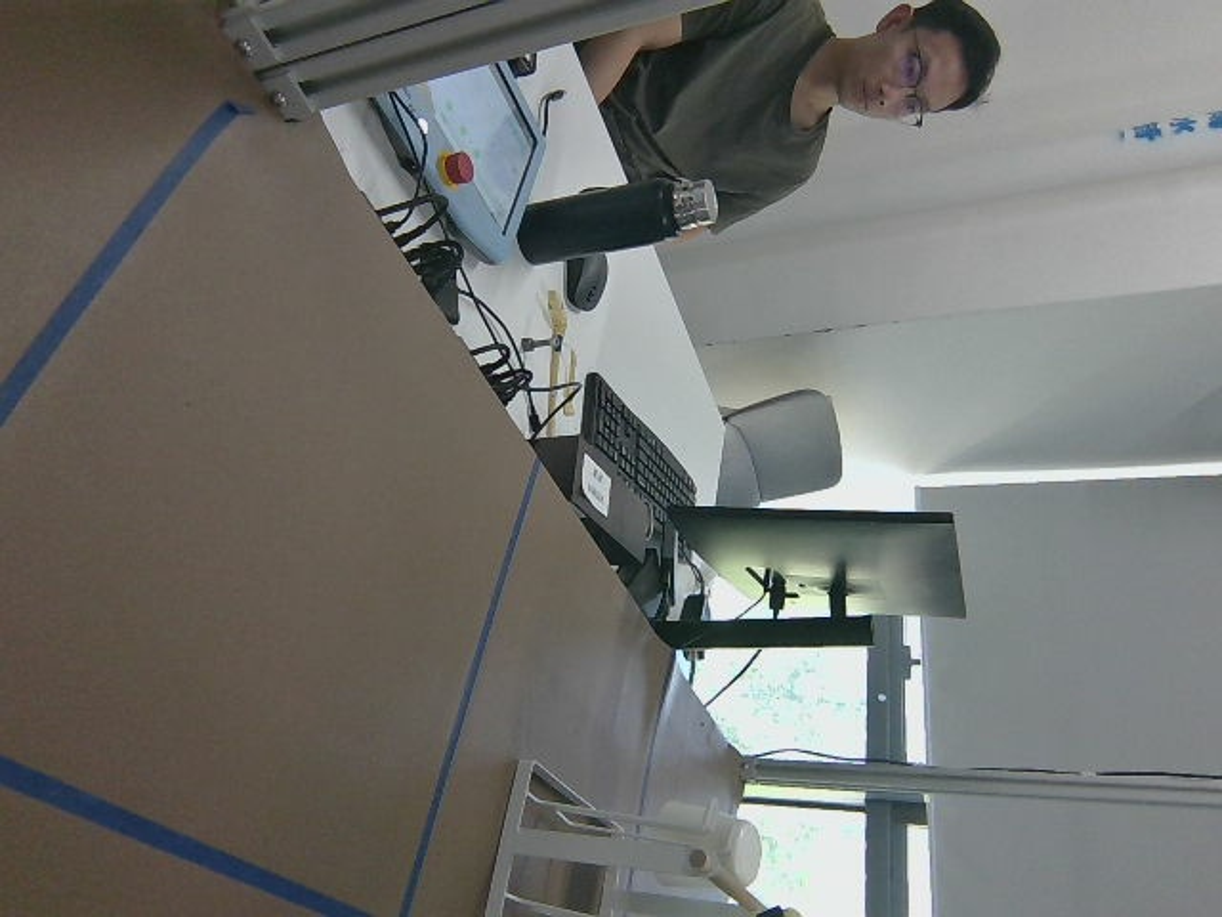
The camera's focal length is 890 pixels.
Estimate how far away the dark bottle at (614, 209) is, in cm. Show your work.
Real size ≈ 6.7 cm
Edges: (611, 188), (622, 248)
Size in the image = √((622 − 611)² + (248 − 188)²) = 61 px
Distance = focal length × real size ÷ size in the image = 890 × 6.7 ÷ 61 = 97.8 cm
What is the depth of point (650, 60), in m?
1.589
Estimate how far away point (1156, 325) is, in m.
2.129
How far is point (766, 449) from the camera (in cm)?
245.4
